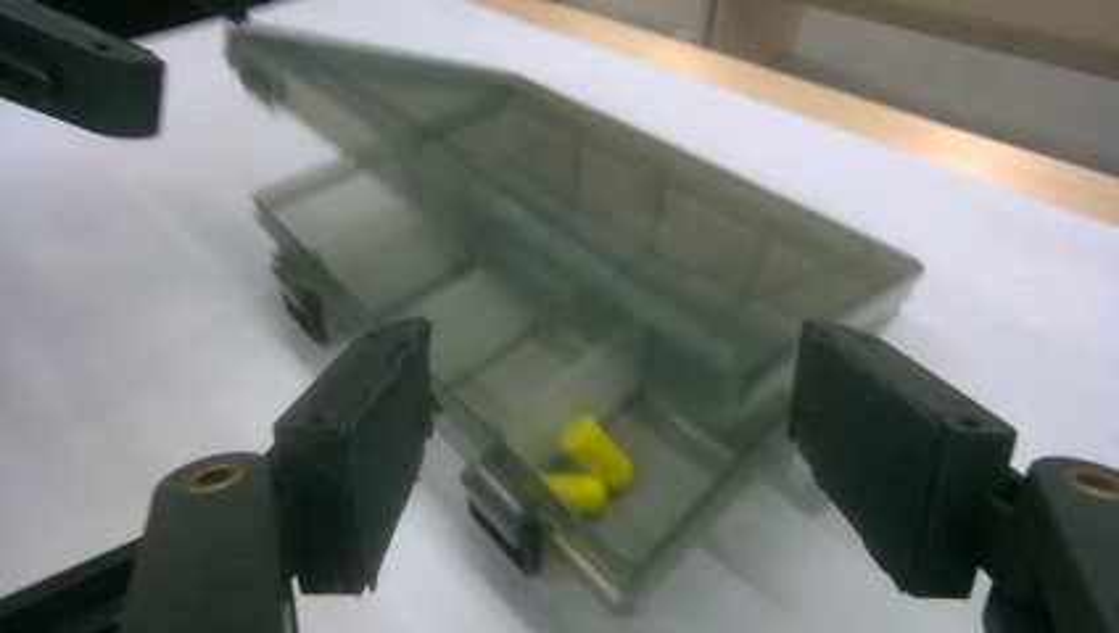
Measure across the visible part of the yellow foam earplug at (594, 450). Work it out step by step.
True size ≈ 2.5 cm
Opposite edges: (569, 425), (627, 483)
Size in pixels = sqrt((627 - 569)^2 + (483 - 425)^2) = 82 px
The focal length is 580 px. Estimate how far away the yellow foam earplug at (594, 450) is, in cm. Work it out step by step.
Depth = focal length * true size / size in pixels = 580 * 2.5 / 82 = 17.7 cm
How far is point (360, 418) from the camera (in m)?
0.067
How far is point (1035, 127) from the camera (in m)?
1.719
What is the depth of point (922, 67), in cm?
199.7
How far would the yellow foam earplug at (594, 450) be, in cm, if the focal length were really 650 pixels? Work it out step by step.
Depth = focal length * true size / size in pixels = 650 * 2.5 / 82 = 19.8 cm
